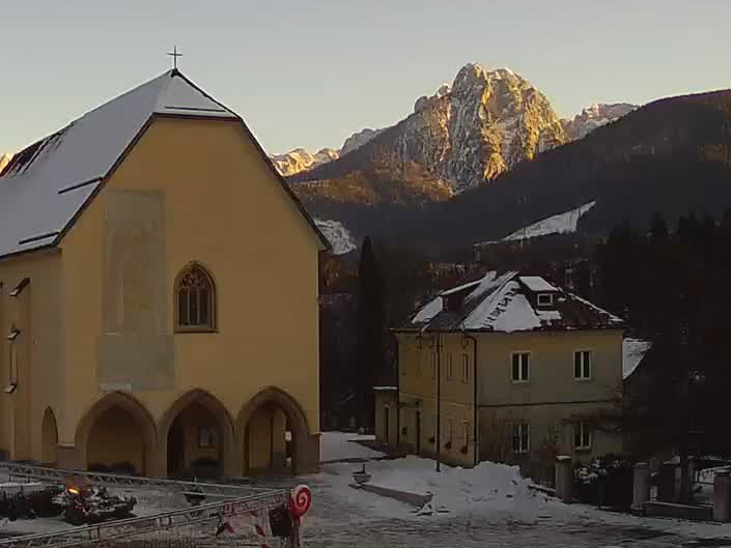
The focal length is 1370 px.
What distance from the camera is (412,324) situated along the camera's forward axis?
162 ft

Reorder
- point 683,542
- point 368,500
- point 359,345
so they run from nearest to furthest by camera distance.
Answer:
point 683,542 → point 368,500 → point 359,345

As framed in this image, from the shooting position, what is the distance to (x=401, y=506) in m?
37.1

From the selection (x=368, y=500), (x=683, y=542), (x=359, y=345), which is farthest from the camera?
(x=359, y=345)

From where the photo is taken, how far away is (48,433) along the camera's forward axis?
4119 centimetres

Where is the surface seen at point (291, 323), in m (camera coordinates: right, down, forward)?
(-2.32, 1.56, 43.00)

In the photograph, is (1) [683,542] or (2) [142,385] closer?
(1) [683,542]

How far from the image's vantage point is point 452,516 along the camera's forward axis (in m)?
35.6

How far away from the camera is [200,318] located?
41.8 m

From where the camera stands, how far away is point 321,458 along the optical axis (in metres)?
47.4

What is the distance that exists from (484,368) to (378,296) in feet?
77.4

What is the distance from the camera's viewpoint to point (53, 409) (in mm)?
40077

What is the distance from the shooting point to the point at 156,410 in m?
40.3

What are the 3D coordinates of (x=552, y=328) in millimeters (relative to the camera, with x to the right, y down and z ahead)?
(5741, 1718, 44557)

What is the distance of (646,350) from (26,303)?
3086 cm

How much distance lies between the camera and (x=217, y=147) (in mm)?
42365

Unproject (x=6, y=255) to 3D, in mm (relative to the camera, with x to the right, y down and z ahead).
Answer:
(-11404, -591, 42581)

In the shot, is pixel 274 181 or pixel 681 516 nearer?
pixel 681 516

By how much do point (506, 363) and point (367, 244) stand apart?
2738cm

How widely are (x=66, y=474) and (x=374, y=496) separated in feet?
51.5

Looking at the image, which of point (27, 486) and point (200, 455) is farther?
point (200, 455)

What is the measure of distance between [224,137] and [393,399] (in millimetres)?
14071

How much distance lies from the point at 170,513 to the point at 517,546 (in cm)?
1293
